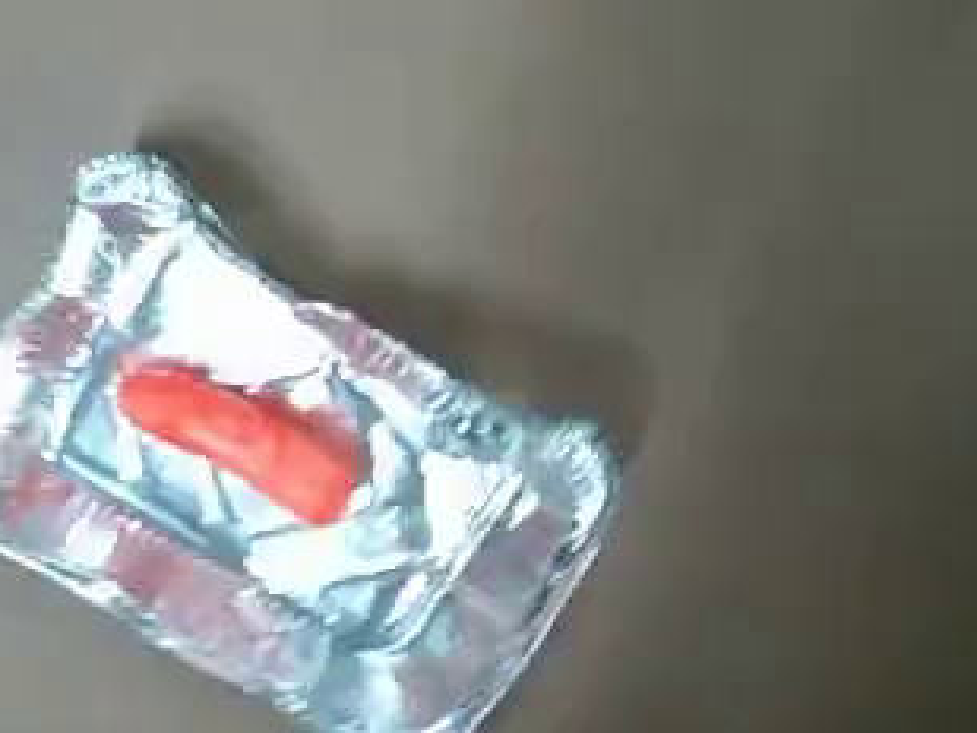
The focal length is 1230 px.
If you measured the sausage with a tape, what would you get along its longest side? Answer in millimeters.
92mm
how long is the thing, the wrinkly aluminum foil pan
Answer in millimeters.
221mm
What's the z-distance of the sausage from the camera? Answer in millimeters.
453mm
the depth at the wrinkly aluminum foil pan? Answer in millimeters.
462mm
Give me the width of the wrinkly aluminum foil pan, please. Answer in millimeters.
141mm
Does the sausage fit in 70mm of space side to side?
Yes
